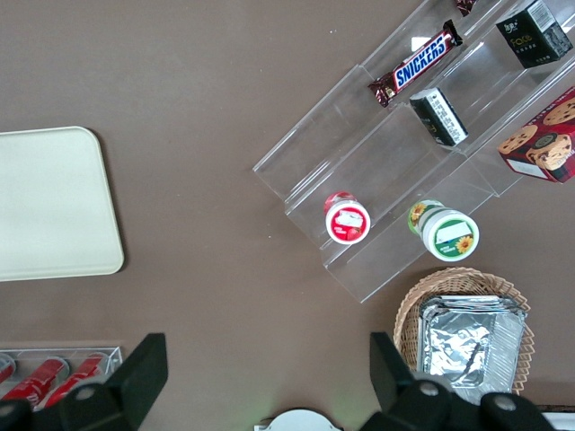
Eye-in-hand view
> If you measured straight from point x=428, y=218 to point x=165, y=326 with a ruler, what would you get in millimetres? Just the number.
520
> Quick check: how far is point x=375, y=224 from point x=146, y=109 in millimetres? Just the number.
406
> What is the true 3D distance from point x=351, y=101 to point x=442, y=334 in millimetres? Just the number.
404
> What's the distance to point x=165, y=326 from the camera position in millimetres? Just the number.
673
